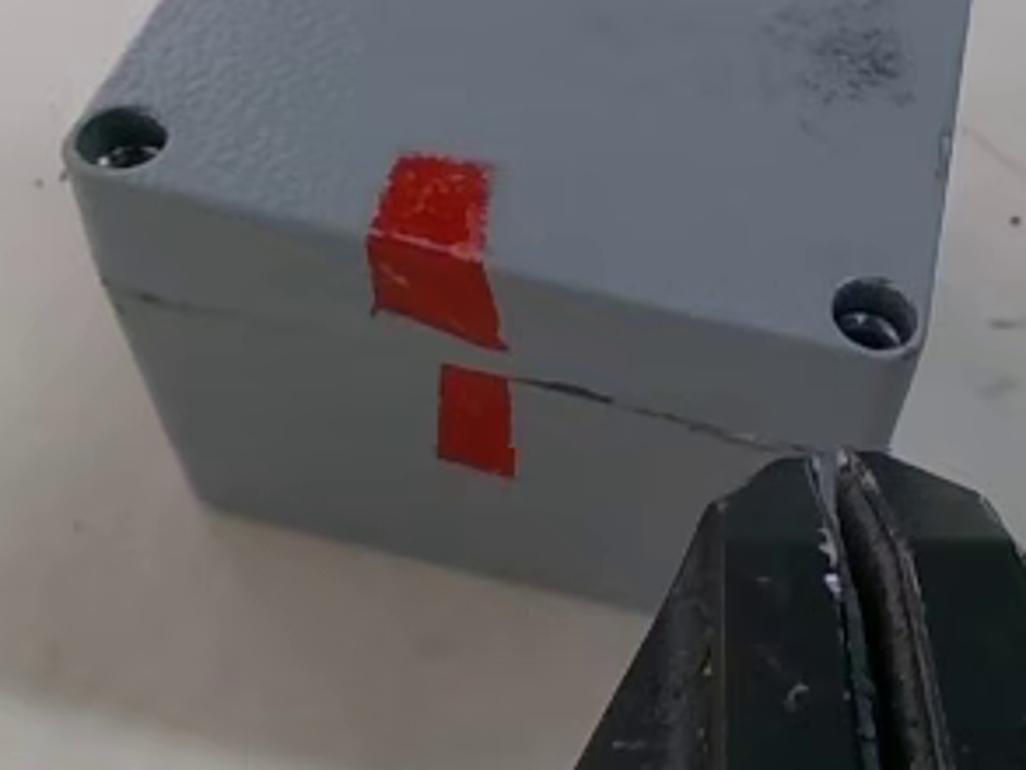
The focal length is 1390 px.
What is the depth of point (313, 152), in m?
0.117
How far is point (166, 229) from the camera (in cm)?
11.6
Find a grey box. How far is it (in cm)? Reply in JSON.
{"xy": [505, 173], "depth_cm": 11.8}
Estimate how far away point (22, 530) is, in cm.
15.6
